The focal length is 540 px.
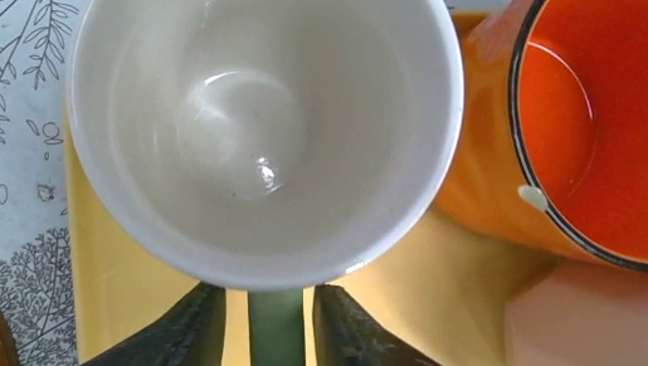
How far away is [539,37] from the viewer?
0.740 feet

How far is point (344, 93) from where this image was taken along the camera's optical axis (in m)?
0.140

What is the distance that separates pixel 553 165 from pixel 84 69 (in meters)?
0.191

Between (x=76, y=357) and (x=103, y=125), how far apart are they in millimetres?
131

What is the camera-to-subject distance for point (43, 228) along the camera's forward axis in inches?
7.74

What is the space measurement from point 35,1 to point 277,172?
0.412 ft

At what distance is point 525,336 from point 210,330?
5.34 inches

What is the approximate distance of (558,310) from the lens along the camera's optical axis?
18.6cm

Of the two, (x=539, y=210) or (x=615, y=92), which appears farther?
(x=615, y=92)

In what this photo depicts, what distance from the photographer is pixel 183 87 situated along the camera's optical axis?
138mm

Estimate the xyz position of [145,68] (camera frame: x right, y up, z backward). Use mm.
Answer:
(-41, 26, -122)

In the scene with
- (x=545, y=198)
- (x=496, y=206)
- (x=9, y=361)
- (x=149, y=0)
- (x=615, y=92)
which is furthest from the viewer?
(x=615, y=92)

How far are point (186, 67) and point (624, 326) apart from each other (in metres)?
0.137

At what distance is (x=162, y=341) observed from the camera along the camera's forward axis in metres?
0.092

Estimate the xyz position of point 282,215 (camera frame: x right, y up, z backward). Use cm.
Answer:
(-1.1, -0.8, -13.6)

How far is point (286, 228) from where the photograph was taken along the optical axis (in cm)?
13.0

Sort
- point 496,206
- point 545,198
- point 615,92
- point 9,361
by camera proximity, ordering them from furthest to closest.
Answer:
point 615,92 → point 9,361 → point 496,206 → point 545,198

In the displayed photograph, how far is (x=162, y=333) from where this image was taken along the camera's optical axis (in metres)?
0.097

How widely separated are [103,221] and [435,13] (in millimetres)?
141

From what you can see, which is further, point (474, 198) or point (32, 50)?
point (32, 50)

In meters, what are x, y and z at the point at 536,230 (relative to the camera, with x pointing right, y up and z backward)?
(0.058, -0.014, -0.154)

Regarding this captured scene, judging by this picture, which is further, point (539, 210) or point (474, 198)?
point (474, 198)

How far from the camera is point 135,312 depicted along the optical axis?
19.9 cm
